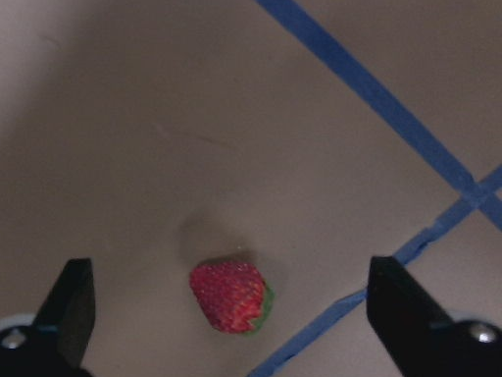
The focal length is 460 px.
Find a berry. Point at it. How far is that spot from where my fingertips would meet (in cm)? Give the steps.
Where the fingertips would meet: pixel (229, 272), depth: about 15.9 cm
Berry: pixel (233, 296), depth: about 19.8 cm
Forward = object depth - fingertip depth = 19.8 - 15.9 = 3.9 cm
Right of the fingertips: about 0.5 cm
Down from the fingertips: about 2.0 cm
Total distance = sqrt(forward^2 + right^2 + down^2) = sqrt(3.9^2 + 0.5^2 + 2.0^2) = 4.4 cm
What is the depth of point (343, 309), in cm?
22.7
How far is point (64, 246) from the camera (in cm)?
21.9
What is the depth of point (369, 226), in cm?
21.2
